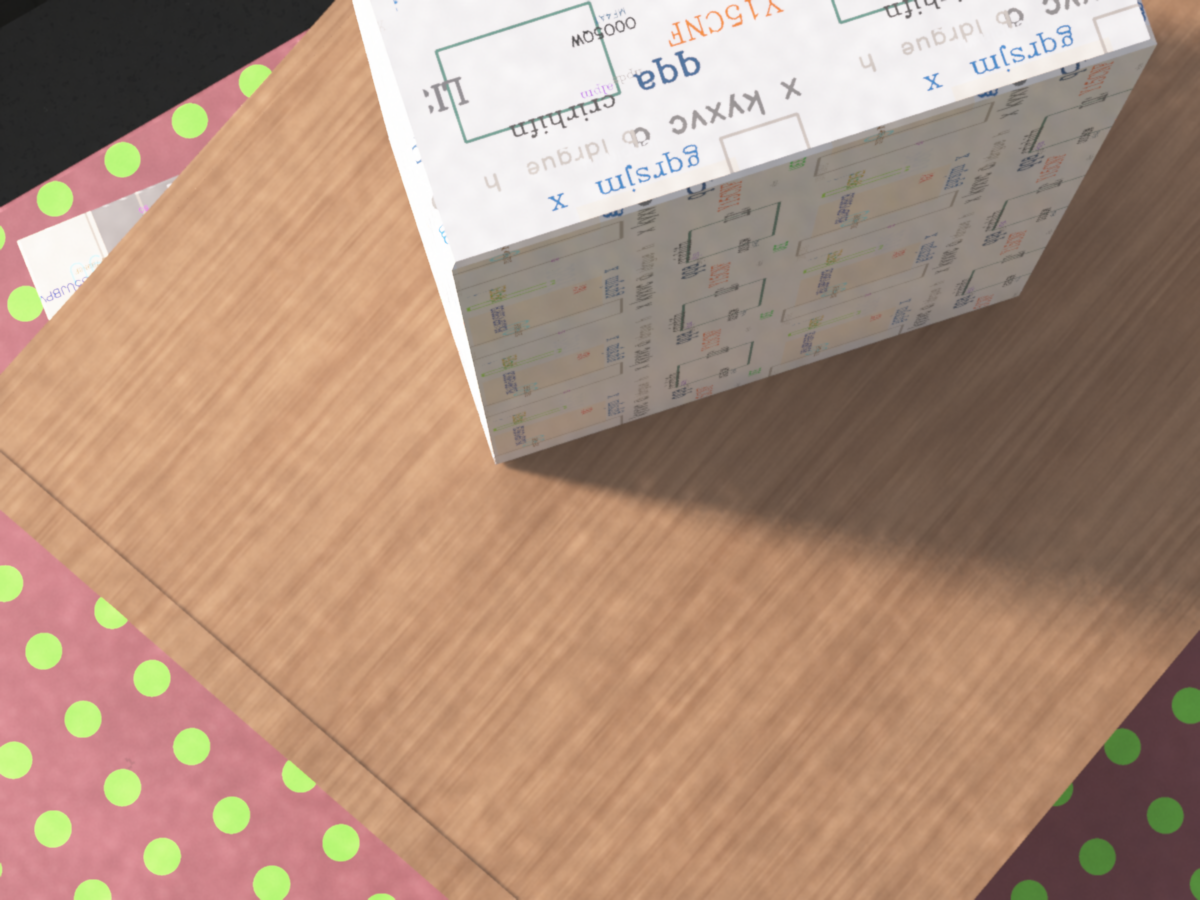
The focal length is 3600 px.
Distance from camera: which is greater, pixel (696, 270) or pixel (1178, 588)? pixel (1178, 588)
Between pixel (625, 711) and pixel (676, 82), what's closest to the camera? pixel (676, 82)
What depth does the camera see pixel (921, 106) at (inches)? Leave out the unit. 19.0
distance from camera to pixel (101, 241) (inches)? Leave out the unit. 45.6
